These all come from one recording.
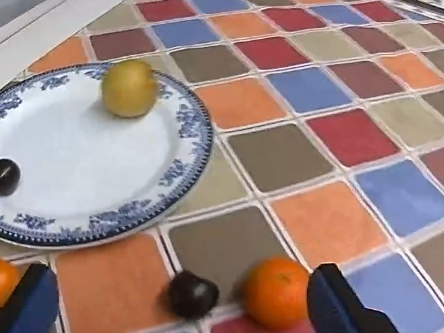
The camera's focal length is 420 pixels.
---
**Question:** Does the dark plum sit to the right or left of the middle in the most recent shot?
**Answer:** Left.

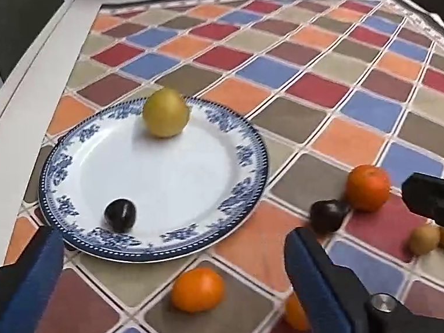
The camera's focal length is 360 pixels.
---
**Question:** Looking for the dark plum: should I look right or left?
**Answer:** Left.

